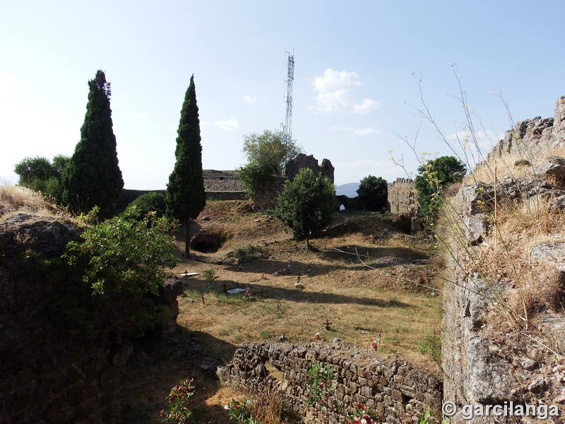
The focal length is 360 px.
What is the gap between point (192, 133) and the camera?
2134 centimetres

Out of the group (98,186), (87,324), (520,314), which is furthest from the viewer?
(98,186)

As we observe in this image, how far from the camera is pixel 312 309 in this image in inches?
492

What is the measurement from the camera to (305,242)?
22.3 meters

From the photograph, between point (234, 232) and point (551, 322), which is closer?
point (551, 322)

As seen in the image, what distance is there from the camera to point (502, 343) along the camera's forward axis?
2.33 metres

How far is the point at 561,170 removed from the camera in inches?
146

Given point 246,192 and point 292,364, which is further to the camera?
point 246,192

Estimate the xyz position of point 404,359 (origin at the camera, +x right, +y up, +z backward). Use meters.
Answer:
(2.03, -2.46, -6.04)

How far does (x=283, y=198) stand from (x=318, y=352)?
15.5 meters

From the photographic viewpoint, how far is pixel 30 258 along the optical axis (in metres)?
6.16

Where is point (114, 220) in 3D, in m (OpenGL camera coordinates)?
(-3.39, -0.18, -7.28)

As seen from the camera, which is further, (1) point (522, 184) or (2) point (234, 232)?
(2) point (234, 232)

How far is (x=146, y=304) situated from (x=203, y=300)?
569 centimetres

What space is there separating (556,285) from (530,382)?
0.71 metres

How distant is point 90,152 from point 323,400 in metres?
17.5

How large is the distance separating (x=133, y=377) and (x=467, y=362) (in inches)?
320

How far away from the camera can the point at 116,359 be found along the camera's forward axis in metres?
6.88

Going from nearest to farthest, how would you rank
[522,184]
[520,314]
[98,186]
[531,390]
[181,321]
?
[531,390] < [520,314] < [522,184] < [181,321] < [98,186]

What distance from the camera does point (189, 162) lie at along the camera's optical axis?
21.2 metres

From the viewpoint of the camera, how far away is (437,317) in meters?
11.4

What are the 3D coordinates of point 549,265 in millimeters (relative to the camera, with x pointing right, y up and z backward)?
(1872, -374, -2543)

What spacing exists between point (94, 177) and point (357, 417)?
57.7 feet
